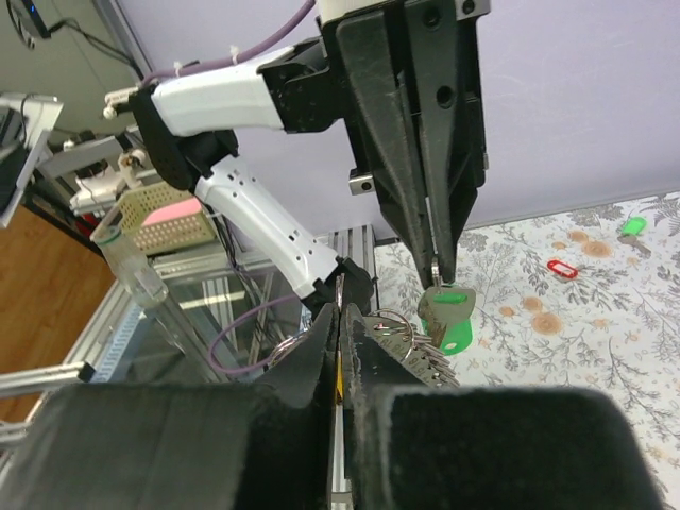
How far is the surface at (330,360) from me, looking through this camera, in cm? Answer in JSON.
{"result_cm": 9.3}
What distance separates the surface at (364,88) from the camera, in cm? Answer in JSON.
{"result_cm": 18.6}
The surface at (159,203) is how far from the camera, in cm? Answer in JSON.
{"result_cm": 112.1}
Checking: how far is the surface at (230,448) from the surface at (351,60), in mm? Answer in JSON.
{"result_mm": 185}
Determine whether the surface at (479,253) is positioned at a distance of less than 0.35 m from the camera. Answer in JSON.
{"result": false}
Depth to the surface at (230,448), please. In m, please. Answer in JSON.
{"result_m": 0.031}
